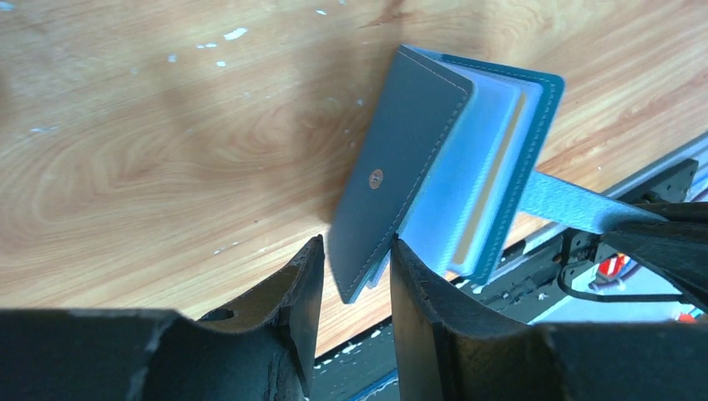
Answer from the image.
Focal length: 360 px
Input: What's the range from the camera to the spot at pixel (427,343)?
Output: 0.066m
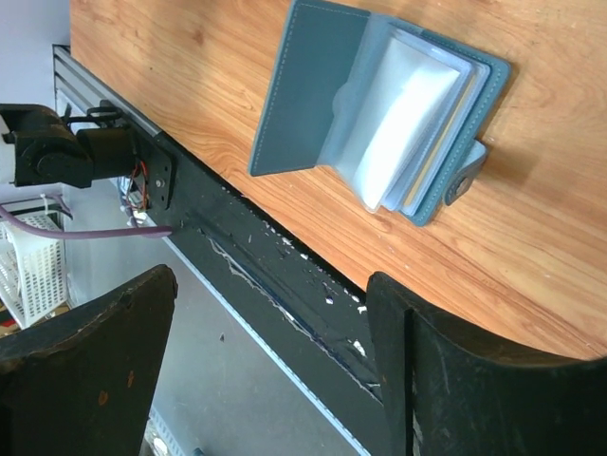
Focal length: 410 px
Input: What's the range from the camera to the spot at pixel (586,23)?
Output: 0.188m
